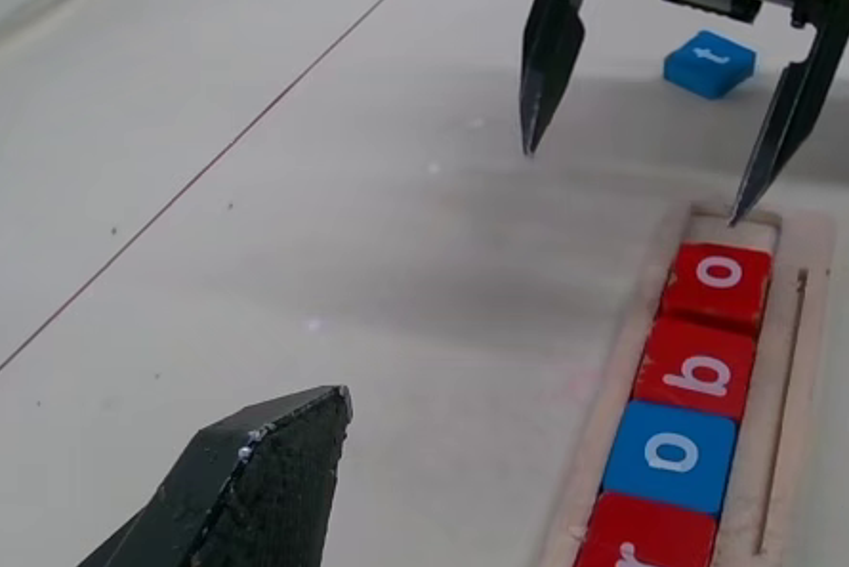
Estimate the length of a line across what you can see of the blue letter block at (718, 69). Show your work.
True span: about 3.2 cm
Opposite edges: (675, 50), (743, 80)
Apparent span = sqrt((743 - 675)^2 + (80 - 50)^2) = 74 px
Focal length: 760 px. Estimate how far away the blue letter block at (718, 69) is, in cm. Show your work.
Distance from the camera = focal length * true span / apparent span = 760 * 3.2 / 74 = 32.9 cm
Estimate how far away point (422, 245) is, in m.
0.258
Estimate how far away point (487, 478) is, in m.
0.198
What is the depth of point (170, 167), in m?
0.299
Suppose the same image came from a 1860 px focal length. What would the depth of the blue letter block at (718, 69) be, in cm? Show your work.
Distance from the camera = focal length * true span / apparent span = 1860 * 3.2 / 74 = 80.4 cm
